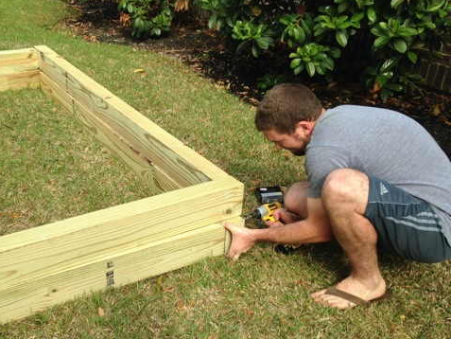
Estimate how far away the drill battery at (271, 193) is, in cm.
349.2
